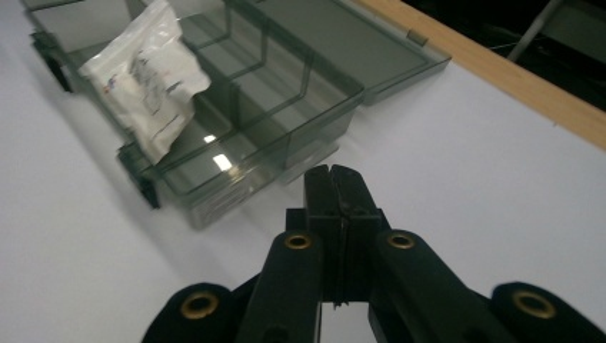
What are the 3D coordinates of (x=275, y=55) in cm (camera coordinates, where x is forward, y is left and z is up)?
(24.2, 2.1, 9.1)

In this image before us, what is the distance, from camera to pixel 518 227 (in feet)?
0.651

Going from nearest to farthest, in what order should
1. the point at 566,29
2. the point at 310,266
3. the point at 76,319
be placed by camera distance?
1. the point at 310,266
2. the point at 76,319
3. the point at 566,29

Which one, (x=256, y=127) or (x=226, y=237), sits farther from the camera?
(x=256, y=127)

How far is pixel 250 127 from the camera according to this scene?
0.679ft

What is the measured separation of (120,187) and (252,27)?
0.511ft

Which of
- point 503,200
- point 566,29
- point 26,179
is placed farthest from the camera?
point 566,29

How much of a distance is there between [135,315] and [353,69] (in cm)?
23.7

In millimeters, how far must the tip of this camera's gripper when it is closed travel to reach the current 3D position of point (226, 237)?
82

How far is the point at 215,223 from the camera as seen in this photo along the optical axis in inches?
6.85

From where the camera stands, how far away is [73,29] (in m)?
0.231

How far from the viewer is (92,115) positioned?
208 mm

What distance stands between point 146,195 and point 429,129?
20.2cm

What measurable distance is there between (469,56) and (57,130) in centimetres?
38.9

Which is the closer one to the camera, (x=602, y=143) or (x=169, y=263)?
(x=169, y=263)

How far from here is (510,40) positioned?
1.624 meters

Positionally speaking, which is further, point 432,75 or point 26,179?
point 432,75

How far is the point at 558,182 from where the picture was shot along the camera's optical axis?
8.92 inches

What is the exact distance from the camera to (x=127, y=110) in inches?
7.96

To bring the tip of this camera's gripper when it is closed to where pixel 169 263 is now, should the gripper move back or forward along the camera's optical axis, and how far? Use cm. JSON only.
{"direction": "forward", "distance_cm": 4.6}

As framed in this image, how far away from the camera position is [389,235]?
0.239 feet

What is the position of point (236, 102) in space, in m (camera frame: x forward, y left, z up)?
(0.192, 0.041, 0.043)

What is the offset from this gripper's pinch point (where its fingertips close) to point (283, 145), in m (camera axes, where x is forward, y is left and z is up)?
(0.050, 0.019, 0.020)

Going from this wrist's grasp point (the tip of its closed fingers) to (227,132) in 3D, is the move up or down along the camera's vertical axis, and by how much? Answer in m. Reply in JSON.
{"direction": "up", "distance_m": 0.033}

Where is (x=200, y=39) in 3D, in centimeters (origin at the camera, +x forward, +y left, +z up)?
(27.0, 8.9, 11.5)

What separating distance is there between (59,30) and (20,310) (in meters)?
0.193

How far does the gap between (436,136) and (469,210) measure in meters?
0.064
